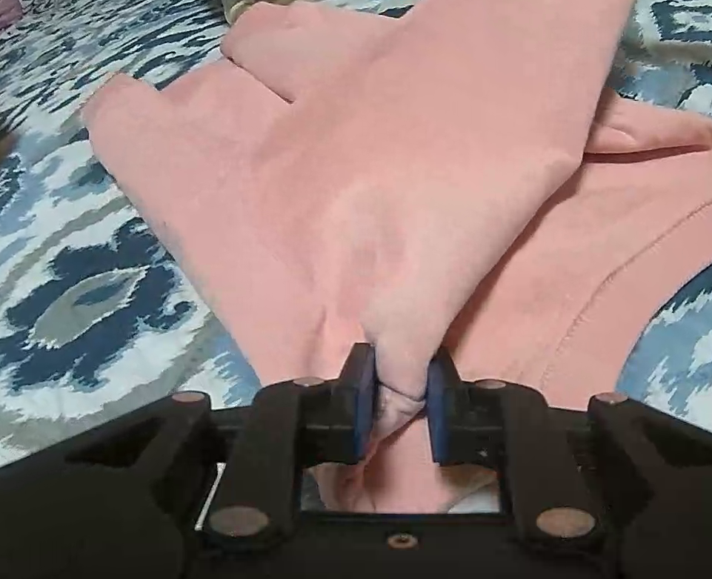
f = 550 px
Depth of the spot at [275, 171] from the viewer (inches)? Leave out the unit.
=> 9.1
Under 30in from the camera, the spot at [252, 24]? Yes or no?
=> Yes.
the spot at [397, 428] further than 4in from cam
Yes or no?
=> Yes.
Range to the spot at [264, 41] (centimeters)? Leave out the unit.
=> 33.6
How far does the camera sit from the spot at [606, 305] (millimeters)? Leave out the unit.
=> 163
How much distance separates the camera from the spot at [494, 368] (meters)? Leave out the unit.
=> 0.153
